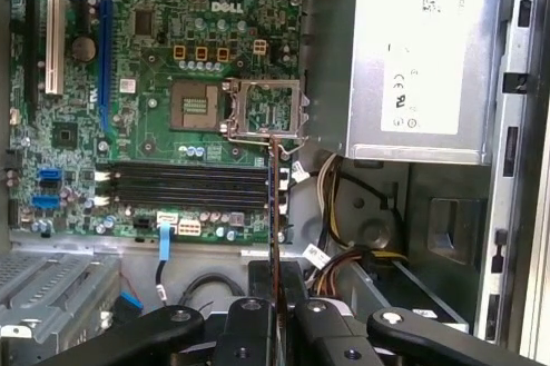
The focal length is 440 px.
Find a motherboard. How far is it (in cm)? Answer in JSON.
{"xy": [156, 83], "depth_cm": 37.5}
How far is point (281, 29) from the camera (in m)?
0.37
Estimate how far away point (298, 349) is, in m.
0.11
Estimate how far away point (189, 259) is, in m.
0.40
